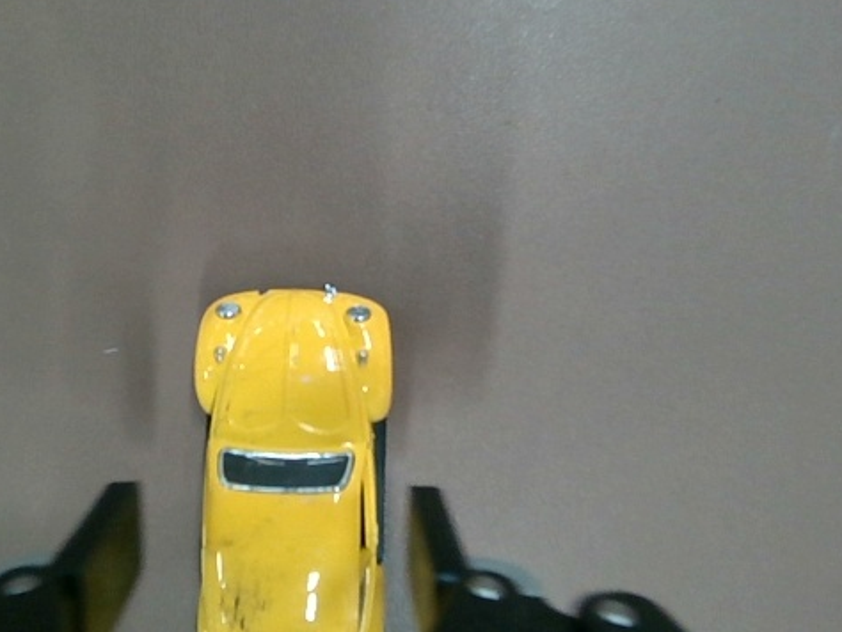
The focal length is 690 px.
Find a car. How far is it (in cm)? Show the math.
Pixel: (293, 497)
Endpoints: (205, 489), (381, 489)
Span in the image = 381 - 205 = 176 px
Actual span ≈ 4.0 cm
Depth = focal length × actual span / span in the image = 690 × 4.0 / 176 = 15.7 cm
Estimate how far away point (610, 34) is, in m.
0.168
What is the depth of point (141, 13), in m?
0.171
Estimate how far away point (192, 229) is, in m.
0.175
